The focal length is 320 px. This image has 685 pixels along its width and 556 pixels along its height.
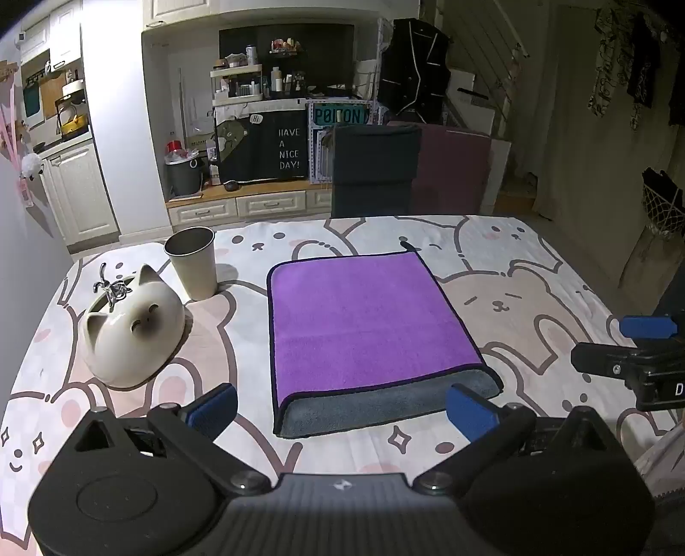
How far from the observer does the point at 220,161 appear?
188.3 cm

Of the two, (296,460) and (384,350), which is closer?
(296,460)

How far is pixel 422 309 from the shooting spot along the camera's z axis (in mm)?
503

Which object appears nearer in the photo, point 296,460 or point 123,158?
point 296,460

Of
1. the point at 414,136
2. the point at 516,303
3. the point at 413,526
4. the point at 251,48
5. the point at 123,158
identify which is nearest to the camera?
the point at 413,526

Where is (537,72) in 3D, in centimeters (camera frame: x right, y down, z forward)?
(176.4, -217.1, 184.7)

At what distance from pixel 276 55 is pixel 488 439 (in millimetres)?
2231

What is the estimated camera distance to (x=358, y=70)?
1801 millimetres

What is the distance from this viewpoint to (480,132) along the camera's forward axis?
1.850m

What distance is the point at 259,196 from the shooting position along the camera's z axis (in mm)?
2024

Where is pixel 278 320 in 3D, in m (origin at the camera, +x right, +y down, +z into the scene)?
(-0.093, 0.013, 0.469)

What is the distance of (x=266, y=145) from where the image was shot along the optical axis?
1.876m

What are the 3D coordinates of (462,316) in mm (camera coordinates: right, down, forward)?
(198, 6, 502)

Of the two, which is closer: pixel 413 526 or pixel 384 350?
pixel 413 526

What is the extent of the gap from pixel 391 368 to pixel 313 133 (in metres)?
1.887

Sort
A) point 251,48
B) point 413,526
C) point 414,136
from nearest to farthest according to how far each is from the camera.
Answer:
1. point 413,526
2. point 414,136
3. point 251,48

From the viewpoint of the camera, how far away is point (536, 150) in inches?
95.10

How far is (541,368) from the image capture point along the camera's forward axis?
42.4 centimetres

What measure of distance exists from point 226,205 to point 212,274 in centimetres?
177.1

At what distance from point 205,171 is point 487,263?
6.981ft

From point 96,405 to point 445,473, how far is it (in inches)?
18.50

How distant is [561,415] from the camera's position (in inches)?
14.33

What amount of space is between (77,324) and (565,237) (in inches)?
127.79
